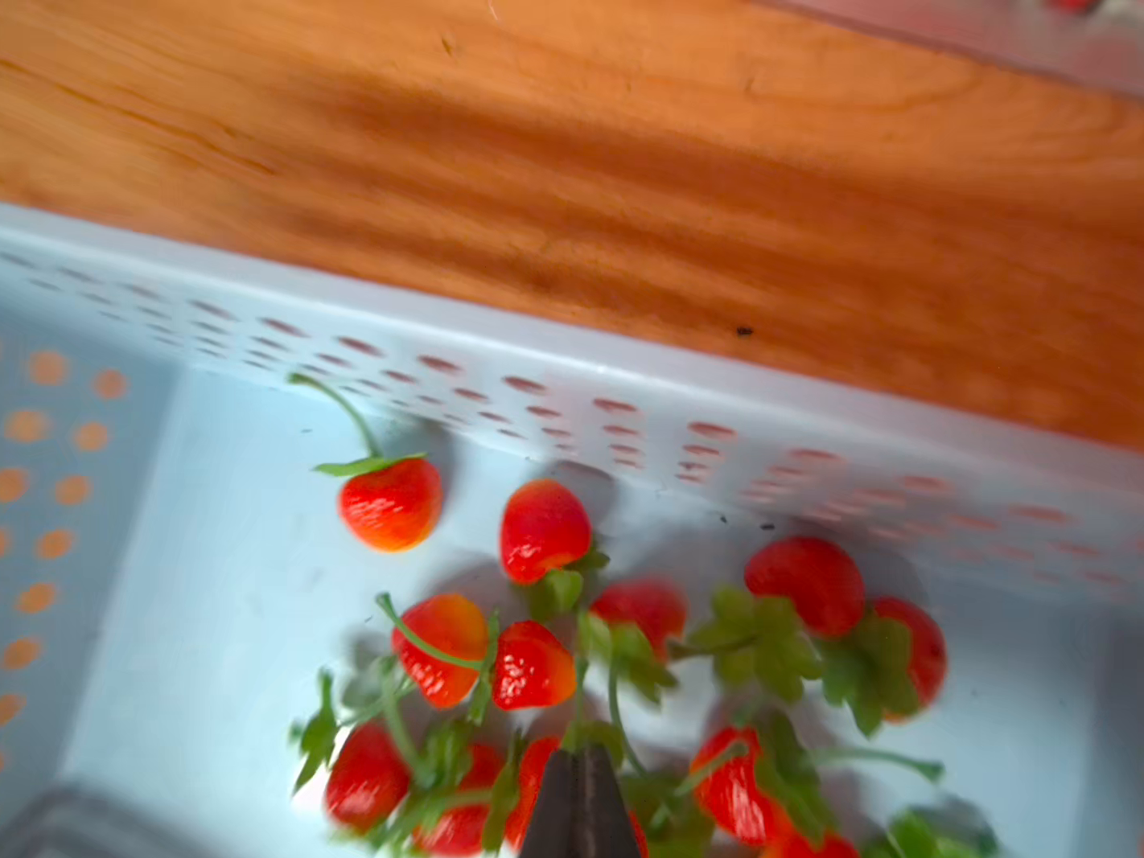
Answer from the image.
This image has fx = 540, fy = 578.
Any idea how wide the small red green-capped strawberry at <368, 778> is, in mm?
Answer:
Looks like 20 mm.
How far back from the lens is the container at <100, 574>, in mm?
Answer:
Its depth is about 165 mm.
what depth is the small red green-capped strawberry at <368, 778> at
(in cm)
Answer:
I'd say 13.6 cm.
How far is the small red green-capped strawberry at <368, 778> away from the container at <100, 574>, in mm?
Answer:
Just about 106 mm.
